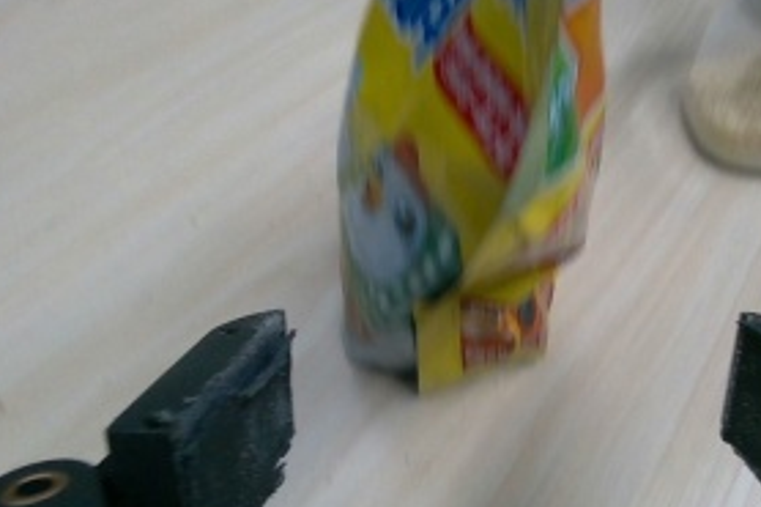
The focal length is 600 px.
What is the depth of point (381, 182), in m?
0.13
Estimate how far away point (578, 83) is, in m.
0.12
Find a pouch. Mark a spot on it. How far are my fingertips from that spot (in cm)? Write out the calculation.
Where the fingertips would meet: at (507, 349), depth ≈ 11.4 cm
Pouch: at (466, 187), depth ≈ 12.4 cm
Ahead = object depth - fingertip depth = 12.4 - 11.4 = 1.0 cm
Right of the fingertips ≈ -0.8 cm
Down from the fingertips ≈ -3.3 cm
Total distance = sqrt(ahead^2 + right^2 + down^2) = sqrt(1.0^2 + (-0.8)^2 + (-3.3)^2) = 3.5 cm
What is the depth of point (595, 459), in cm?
19.0
